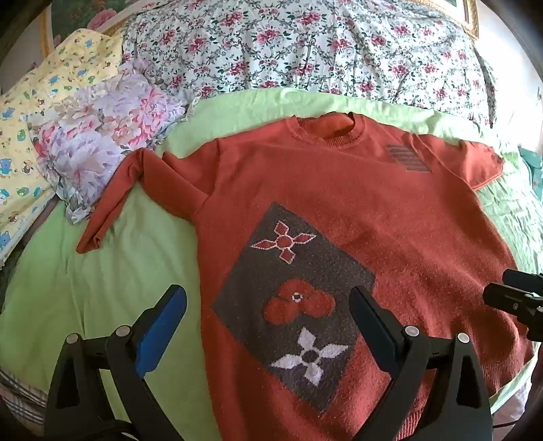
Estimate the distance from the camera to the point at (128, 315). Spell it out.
Twenty-one centimetres
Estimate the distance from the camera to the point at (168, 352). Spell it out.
Eighteen centimetres
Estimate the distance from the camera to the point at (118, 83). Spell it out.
Thirty-four centimetres
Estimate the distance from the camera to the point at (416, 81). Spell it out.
Thirty-seven centimetres
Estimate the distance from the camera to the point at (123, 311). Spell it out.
Twenty-one centimetres
